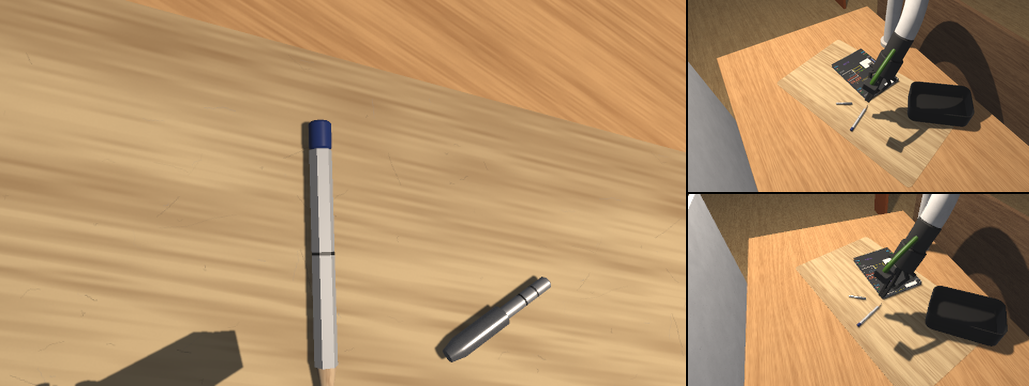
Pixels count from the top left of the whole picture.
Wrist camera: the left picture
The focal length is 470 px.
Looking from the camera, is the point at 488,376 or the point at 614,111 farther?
the point at 614,111

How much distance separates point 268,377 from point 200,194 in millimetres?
82

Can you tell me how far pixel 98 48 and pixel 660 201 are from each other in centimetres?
29.2

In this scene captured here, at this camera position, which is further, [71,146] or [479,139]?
[479,139]

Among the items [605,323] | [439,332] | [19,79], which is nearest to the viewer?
[19,79]

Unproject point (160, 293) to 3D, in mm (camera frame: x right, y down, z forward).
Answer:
(-74, 41, 189)

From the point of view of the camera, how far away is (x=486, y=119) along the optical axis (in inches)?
9.27

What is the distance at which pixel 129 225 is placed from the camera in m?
0.19

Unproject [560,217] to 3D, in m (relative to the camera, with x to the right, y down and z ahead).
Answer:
(0.112, 0.012, 0.240)

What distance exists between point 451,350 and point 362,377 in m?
0.04

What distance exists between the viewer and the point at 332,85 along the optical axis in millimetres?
217

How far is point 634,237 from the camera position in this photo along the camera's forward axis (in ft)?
0.82

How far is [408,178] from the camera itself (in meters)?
0.22

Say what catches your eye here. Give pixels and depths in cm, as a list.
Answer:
- plug [492, 322]: 21.4 cm
- pencil [322, 252]: 19.8 cm

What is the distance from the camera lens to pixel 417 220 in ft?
0.72

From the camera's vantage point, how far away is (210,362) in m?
0.19

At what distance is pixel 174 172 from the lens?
0.641ft

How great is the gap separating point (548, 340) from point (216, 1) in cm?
22.6
